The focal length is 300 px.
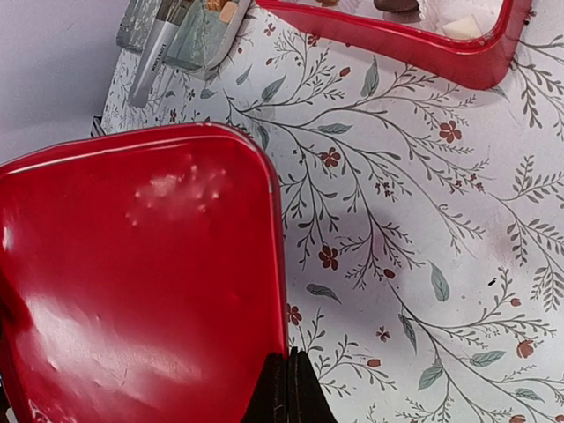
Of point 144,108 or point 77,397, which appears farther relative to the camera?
point 144,108

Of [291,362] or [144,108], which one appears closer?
[291,362]

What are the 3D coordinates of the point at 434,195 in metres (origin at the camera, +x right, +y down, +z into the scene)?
(0.092, -0.009, 0.169)

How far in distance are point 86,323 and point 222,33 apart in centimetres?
30.9

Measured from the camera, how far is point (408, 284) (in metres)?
0.18

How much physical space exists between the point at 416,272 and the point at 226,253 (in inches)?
5.26

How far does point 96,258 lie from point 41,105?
696mm

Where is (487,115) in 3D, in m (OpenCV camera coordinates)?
(0.121, -0.056, 0.144)

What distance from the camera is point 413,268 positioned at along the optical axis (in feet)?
0.59

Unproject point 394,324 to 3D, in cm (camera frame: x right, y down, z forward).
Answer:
(7.6, 7.8, 18.6)

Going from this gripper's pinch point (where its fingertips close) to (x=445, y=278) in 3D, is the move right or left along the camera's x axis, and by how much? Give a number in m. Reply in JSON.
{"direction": "right", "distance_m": 0.099}

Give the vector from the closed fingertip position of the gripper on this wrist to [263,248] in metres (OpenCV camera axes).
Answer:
(-0.008, -0.040, 0.002)

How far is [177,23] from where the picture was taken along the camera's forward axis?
0.32 meters

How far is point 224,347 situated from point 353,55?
0.677ft

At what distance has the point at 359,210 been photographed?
0.20 m

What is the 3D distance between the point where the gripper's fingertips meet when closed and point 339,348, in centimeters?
13.9

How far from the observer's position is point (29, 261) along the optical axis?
104mm

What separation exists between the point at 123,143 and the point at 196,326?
0.237 feet

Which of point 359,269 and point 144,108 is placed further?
point 144,108

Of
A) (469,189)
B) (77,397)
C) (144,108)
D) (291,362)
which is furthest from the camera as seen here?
(144,108)

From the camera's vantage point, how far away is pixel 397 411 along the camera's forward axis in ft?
0.59

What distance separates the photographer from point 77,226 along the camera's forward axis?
0.10 meters

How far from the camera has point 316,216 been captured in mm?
226

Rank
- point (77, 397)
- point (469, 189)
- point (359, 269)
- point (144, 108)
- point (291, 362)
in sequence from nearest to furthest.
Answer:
point (291, 362), point (77, 397), point (469, 189), point (359, 269), point (144, 108)

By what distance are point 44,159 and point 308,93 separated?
190 mm

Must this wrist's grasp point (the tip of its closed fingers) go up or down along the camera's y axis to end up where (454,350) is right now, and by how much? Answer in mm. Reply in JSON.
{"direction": "down", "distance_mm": 38}

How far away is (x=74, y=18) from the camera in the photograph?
458 mm
